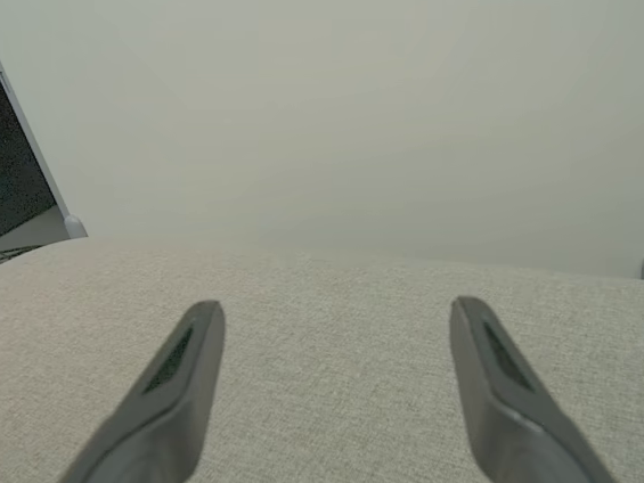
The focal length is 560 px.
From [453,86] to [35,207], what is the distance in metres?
1.800

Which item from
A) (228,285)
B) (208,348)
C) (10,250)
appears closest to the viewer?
(208,348)

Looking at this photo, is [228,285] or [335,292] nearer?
[335,292]

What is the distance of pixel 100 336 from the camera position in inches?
14.17

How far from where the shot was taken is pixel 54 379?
12.76 inches

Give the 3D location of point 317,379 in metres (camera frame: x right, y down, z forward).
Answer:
(-0.002, 0.069, 0.275)

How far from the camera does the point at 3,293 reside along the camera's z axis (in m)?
0.474

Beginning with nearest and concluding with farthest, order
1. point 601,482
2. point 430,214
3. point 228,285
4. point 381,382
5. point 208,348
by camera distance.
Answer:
point 601,482, point 208,348, point 381,382, point 228,285, point 430,214

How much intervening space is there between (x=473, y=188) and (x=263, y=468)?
47.1 cm

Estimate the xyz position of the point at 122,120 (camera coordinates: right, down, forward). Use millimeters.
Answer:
(-301, -183, 859)

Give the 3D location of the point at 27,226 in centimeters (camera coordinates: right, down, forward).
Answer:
(-98.9, -5.1, 189.8)

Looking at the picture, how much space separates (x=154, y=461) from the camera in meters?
0.073

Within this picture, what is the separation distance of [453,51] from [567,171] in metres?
0.168

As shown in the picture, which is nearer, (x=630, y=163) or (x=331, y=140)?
(x=630, y=163)

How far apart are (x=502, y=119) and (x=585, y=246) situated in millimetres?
166

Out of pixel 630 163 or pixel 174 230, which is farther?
pixel 174 230

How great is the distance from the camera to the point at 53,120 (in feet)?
3.083

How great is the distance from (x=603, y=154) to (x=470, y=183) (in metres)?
0.139

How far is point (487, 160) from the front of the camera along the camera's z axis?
1.990 feet

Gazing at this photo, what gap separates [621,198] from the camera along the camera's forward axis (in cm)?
55.8

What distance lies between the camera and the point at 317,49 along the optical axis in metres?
0.644

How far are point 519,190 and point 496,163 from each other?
39 millimetres

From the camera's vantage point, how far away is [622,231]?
0.573 meters
